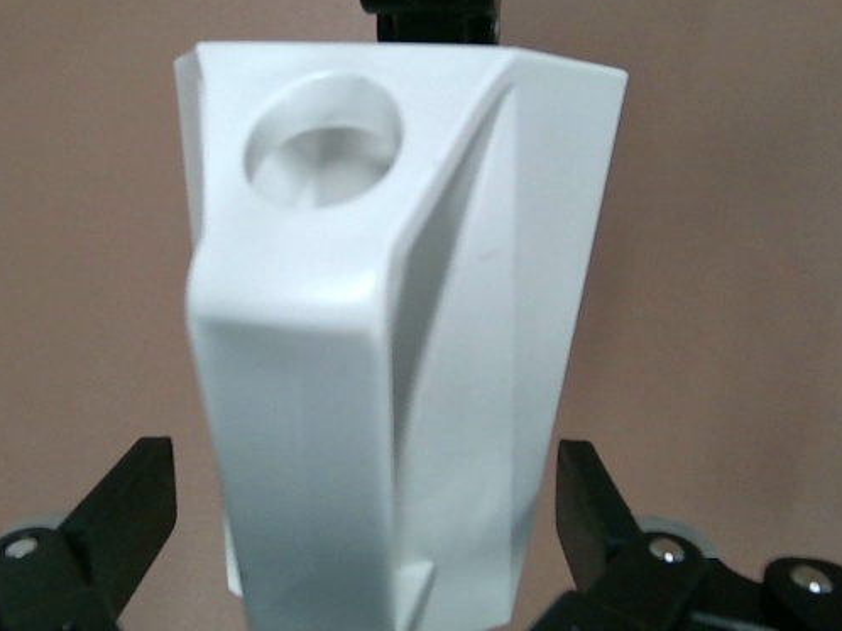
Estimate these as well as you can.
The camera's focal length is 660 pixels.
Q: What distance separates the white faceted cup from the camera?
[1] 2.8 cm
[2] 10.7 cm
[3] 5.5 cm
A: [2]
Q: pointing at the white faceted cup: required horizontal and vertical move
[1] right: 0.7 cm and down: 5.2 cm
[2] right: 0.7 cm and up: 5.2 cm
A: [2]
